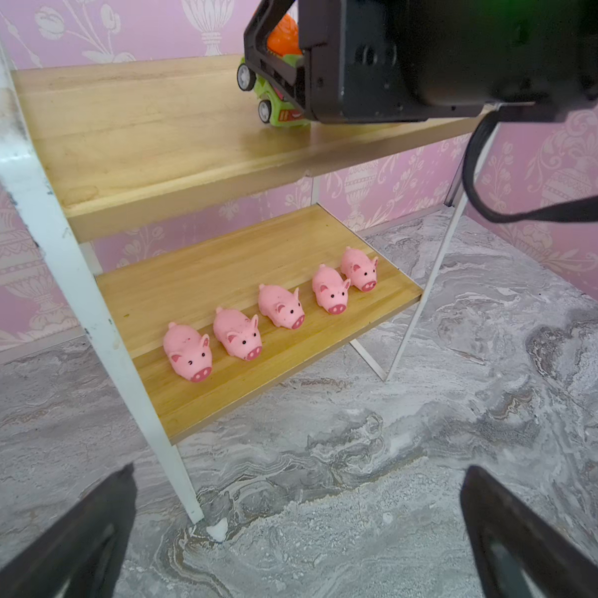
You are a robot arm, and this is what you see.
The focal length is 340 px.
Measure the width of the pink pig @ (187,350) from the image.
About 4.1 cm.
